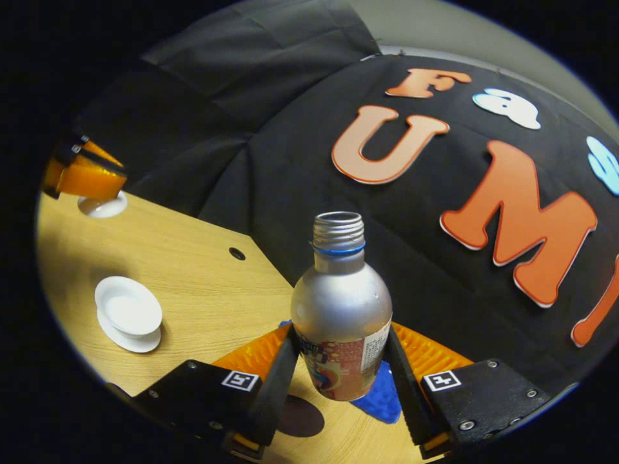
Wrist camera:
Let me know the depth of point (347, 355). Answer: About 9.1 cm
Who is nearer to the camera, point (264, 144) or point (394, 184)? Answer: Point (394, 184)
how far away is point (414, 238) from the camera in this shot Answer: About 40.6 cm
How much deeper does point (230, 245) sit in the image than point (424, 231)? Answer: About 18.8 cm
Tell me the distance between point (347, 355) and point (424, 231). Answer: About 38.8 cm
